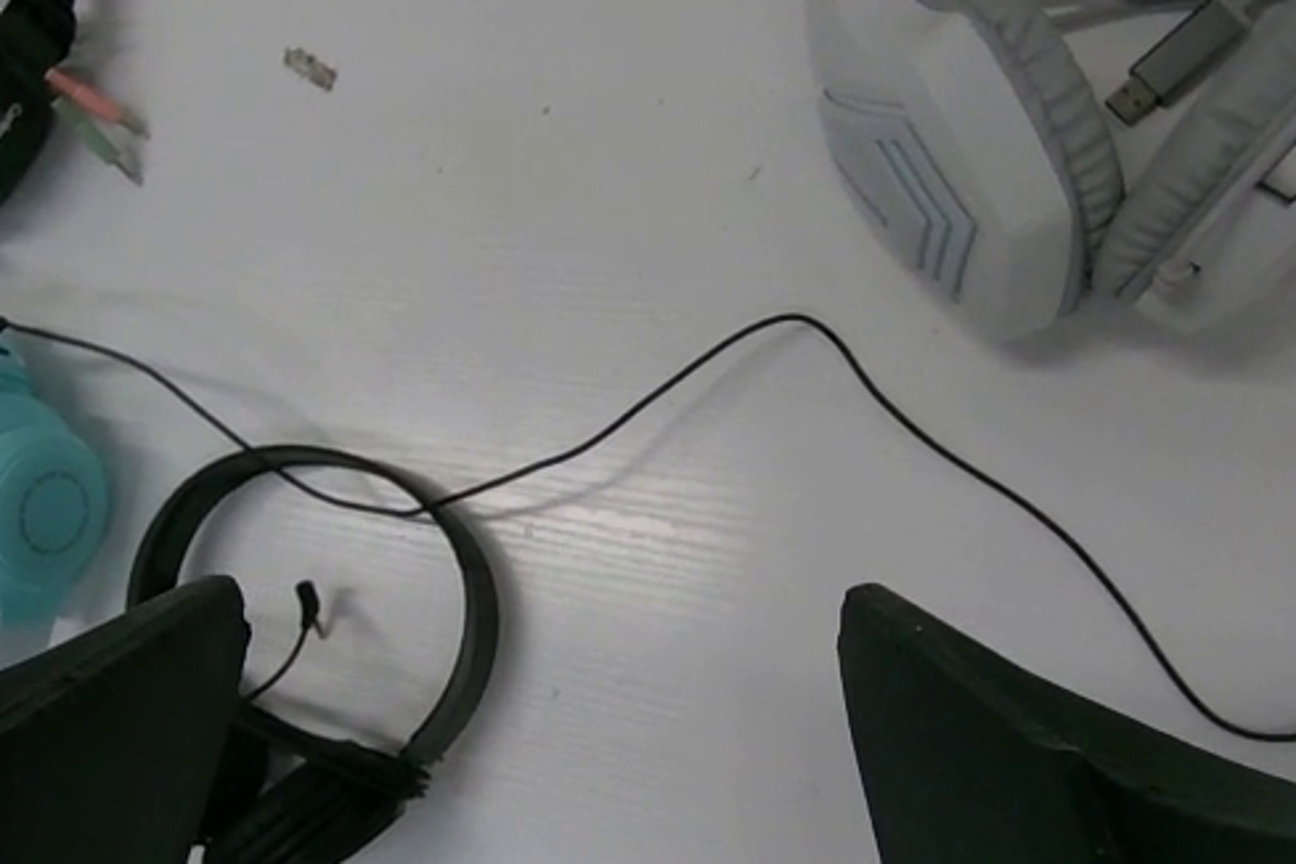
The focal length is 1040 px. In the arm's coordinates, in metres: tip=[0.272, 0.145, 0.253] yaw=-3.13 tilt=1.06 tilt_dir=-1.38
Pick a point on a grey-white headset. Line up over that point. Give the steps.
Grey-white headset: pixel (1058, 80)
Where the gripper would land: (764, 623)
Offset right in the picture ≈ 0.097 m
Offset up in the picture ≈ 0.145 m
Picture right, in the arm's axes = (cos(yaw), sin(yaw)) = (cos(-3.13), sin(-3.13)) = (-1.000, -0.012)
Picture up, in the arm's axes = (-sin(yaw), cos(yaw)) = (0.012, -1.000)
Move = offset right · picture right + offset up · picture up = 0.097 · (-1.000, -0.012) + 0.145 · (0.012, -1.000) = (-0.095, -0.146) m
New position = tip + move = (0.272, 0.145) + (-0.095, -0.146) = (0.177, -0.001) m
Length of the move = √((-0.095)² + (-0.146)²) = 0.174 m
Lined up to begin with (within 0.02 m)? 0.174 ≥ 0.02, so no
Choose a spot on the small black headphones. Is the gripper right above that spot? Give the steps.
Small black headphones: pixel (316, 825)
Where the gripper would land: (764, 623)
Offset right in the picture ≈ -0.143 m
Offset up in the picture ≈ -0.068 m
Picture right, in the arm's axes = (cos(yaw), sin(yaw)) = (cos(-3.13), sin(-3.13)) = (-1.000, -0.012)
Picture up, in the arm's axes = (-sin(yaw), cos(yaw)) = (0.012, -1.000)
Move = offset right · picture right + offset up · picture up = -0.143 · (-1.000, -0.012) + (-0.068) · (0.012, -1.000) = (0.142, 0.070) m
New position = tip + move = (0.272, 0.145) + (0.142, 0.070) = (0.414, 0.215) m
Length of the move = √(0.142² + 0.070²) = 0.158 m
Lined up (within 0.02 m)? 0.158 ≥ 0.02, so no
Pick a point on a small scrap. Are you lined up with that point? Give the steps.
Small scrap: pixel (311, 72)
Where the gripper would land: (764, 623)
Offset right in the picture ≈ -0.189 m
Offset up in the picture ≈ 0.238 m
Picture right, in the arm's axes = (cos(yaw), sin(yaw)) = (cos(-3.13), sin(-3.13)) = (-1.000, -0.012)
Picture up, in the arm's axes = (-sin(yaw), cos(yaw)) = (0.012, -1.000)
Move = offset right · picture right + offset up · picture up = -0.189 · (-1.000, -0.012) + 0.238 · (0.012, -1.000) = (0.192, -0.236) m
New position = tip + move = (0.272, 0.145) + (0.192, -0.236) = (0.464, -0.091) m
Length of the move = √(0.192² + (-0.236)²) = 0.304 m
Lined up (within 0.02 m)? 0.304 ≥ 0.02, so no
